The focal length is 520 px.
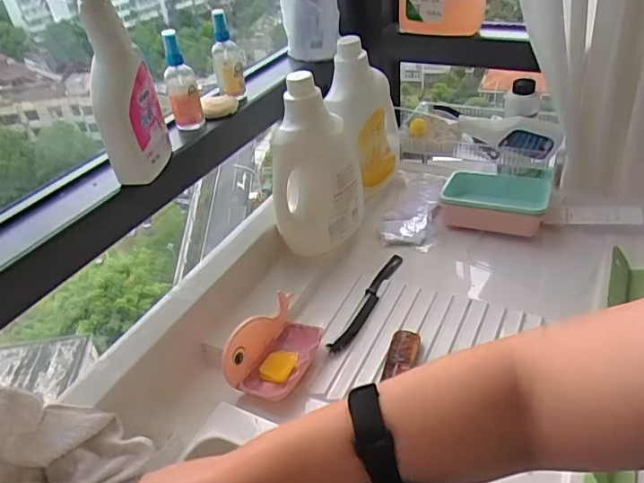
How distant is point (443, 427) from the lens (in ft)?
1.18

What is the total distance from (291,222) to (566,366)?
543 mm

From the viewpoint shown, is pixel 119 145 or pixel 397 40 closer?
pixel 119 145

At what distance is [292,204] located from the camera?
0.86 m

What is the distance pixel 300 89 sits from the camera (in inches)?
29.34

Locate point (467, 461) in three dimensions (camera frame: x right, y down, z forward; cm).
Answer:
(10.2, 15.4, 36.4)

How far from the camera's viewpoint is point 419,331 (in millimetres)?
724

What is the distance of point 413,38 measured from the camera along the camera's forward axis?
3.364ft

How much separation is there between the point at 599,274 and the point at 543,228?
12.2 centimetres

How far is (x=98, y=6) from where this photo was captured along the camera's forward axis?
545 millimetres

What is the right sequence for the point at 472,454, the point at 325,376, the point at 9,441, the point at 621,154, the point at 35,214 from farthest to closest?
1. the point at 621,154
2. the point at 325,376
3. the point at 35,214
4. the point at 9,441
5. the point at 472,454

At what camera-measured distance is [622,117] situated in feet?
2.89

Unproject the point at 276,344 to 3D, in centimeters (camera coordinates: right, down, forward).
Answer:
(-6.4, 14.4, 73.1)

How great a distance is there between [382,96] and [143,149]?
1.545 feet

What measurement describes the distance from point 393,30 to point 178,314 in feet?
2.31

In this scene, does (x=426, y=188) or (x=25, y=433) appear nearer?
(x=25, y=433)

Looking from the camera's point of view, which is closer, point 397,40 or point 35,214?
point 35,214

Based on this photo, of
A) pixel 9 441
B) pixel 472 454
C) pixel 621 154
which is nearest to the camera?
pixel 472 454

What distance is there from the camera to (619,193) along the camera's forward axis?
2.901 feet

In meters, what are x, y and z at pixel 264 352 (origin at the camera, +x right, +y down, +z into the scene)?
(-0.080, 0.153, 0.718)

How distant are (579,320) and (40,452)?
1.686ft

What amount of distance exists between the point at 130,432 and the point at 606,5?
932 millimetres

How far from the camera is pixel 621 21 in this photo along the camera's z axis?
823 millimetres
